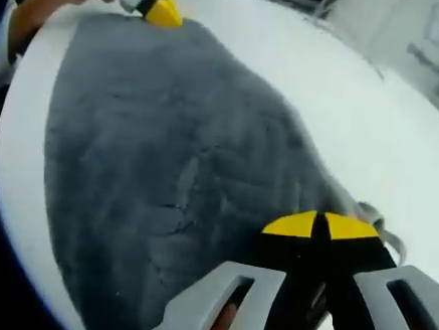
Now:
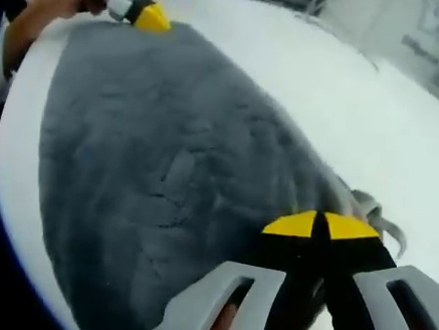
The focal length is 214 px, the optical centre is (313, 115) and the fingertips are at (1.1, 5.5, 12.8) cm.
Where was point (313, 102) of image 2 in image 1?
[321, 109]
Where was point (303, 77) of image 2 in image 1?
[311, 83]
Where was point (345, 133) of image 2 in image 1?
[350, 141]
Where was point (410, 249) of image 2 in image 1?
[410, 259]
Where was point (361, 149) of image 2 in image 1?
[365, 158]
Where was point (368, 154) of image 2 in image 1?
[372, 163]
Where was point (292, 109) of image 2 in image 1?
[301, 111]
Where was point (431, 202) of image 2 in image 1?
[430, 215]
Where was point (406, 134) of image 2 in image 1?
[409, 146]
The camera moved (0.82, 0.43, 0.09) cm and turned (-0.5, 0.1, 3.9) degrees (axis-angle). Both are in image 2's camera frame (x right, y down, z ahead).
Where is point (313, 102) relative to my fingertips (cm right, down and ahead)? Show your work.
Same point in image 1: (321, 109)
Lens distortion: small
Without the rotation = (321, 109) rotated by (0.5, -0.1, -3.9) degrees = (320, 107)
Disparity in x = 320 - 313 = 7 px, too small to triangulate
Depth: about 27.2 cm
Right of the camera = (x - centre x) * depth / focal length = (313 - 313) * 27.2 / 214 = 0.0 cm
Down from the camera = (y - centre y) * depth / focal length = (102 - 115) * 27.2 / 214 = -1.7 cm
Offset = (right, down, depth) - fingertips = (0.0, -1.7, 27.2) - (1.1, 5.5, 12.8) = (-1.1, -7.2, 14.4) cm
If I closed now, would that point be between the fingertips? no
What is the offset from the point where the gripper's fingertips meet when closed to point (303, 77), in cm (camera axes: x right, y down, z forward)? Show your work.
Same point in image 1: (311, 83)
Lens distortion: small
Without the rotation = (311, 83) rotated by (0.5, -0.1, -3.9) degrees = (308, 81)
Disparity in x = 308 - 303 = 5 px, too small to triangulate
Depth: about 32.2 cm
Right of the camera = (x - centre x) * depth / focal length = (303 - 313) * 32.2 / 214 = -1.5 cm
Down from the camera = (y - centre y) * depth / focal length = (77 - 115) * 32.2 / 214 = -5.7 cm
Offset = (right, down, depth) - fingertips = (-1.5, -5.7, 32.2) - (1.1, 5.5, 12.8) = (-2.6, -11.2, 19.4) cm
If I closed now, would that point be between the fingertips? no
